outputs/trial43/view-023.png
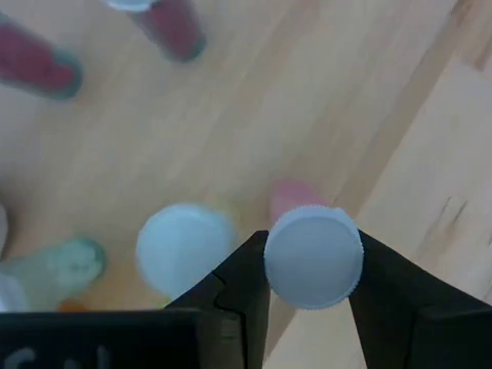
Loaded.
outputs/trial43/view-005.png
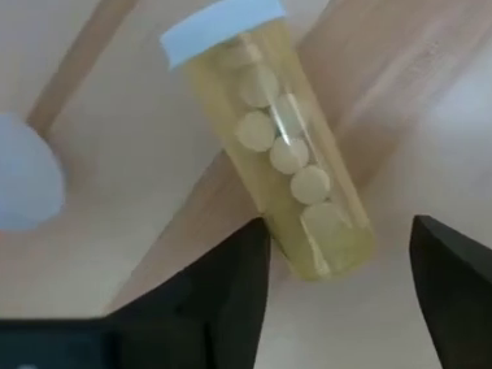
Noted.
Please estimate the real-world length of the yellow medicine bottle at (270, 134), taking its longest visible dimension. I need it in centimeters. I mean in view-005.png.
6.2 centimeters.
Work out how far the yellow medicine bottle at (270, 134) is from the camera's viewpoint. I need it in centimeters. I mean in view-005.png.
8.7 centimeters.
